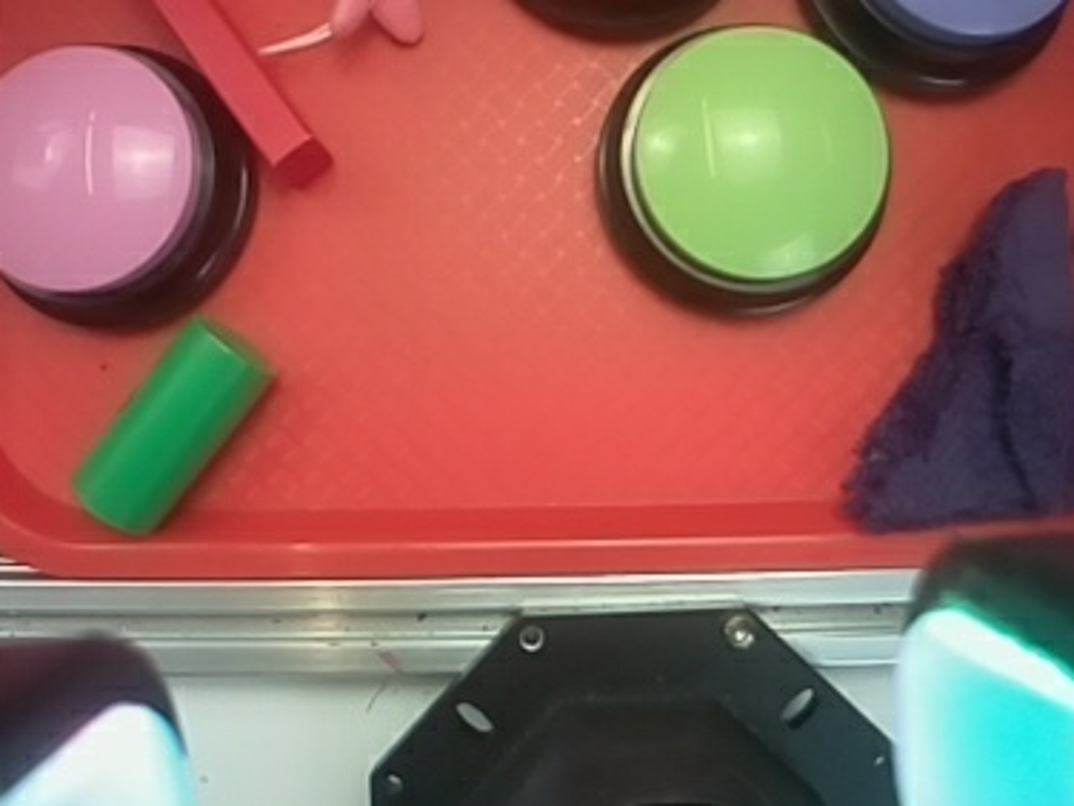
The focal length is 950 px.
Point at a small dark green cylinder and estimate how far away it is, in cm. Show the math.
Location: (175, 424)
Edges: (104, 522), (239, 341)
Size in the image = √((239 − 104)² + (522 − 341)²) = 226 px
Real size ≈ 6.6 cm
Distance from the camera = focal length × real size / size in the image = 950 × 6.6 / 226 = 27.7 cm
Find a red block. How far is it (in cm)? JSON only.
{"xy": [218, 44], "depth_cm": 26.7}
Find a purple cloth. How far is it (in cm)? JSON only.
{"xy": [984, 375], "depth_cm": 28.0}
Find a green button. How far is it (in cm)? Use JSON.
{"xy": [761, 158], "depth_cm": 26.3}
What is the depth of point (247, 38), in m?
0.297
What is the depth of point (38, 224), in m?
0.258
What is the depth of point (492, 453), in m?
0.291
